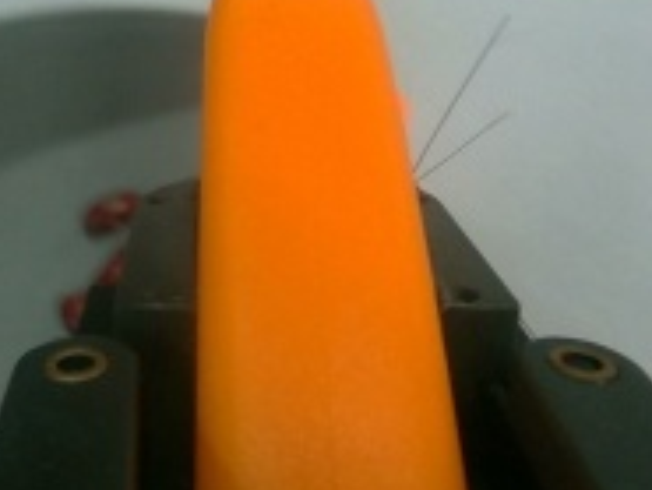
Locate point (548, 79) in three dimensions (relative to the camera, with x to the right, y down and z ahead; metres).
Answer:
(0.052, -0.040, 0.190)

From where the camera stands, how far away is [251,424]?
2.77 inches

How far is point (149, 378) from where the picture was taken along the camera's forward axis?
0.257ft

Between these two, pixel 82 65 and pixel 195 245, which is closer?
pixel 195 245

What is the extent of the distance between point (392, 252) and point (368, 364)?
1.2 centimetres

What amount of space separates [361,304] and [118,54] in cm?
13.9

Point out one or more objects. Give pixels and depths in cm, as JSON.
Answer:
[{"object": "orange handle", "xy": [311, 308], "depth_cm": 7.6}]

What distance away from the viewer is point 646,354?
15.4 cm

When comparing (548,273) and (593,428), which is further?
(548,273)

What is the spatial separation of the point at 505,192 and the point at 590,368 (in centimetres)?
10.1

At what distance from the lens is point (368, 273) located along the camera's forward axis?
78 millimetres

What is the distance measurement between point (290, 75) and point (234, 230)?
2.1 centimetres

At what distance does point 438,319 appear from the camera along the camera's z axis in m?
0.080

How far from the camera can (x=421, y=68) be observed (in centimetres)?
19.6

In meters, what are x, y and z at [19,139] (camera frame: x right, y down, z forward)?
(-0.083, -0.028, 0.196)

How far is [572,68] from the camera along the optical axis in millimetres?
191

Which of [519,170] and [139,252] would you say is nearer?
[139,252]

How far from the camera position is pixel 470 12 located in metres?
0.205
